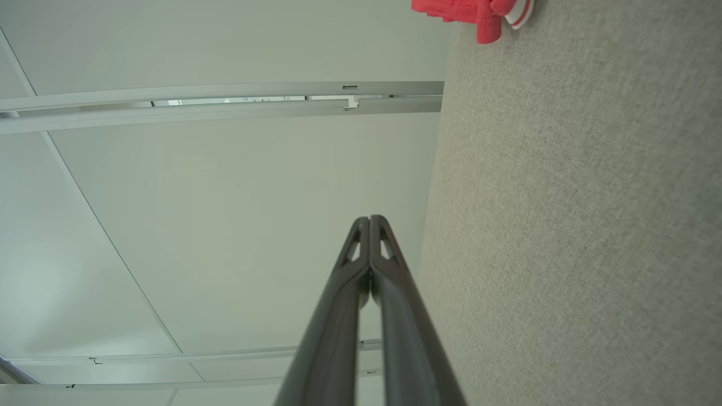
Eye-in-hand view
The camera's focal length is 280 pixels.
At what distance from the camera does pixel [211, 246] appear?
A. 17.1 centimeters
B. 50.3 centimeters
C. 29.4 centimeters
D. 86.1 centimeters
D
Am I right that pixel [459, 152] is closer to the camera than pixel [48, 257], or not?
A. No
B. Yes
B
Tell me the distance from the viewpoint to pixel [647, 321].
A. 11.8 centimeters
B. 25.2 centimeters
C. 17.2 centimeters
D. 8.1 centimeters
A
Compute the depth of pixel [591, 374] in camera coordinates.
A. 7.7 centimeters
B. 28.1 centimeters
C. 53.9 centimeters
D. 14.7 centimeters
D
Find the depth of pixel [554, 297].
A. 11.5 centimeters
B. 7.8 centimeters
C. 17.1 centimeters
C
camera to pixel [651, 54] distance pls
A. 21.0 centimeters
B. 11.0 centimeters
B
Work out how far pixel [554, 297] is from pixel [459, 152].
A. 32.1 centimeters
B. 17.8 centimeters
B
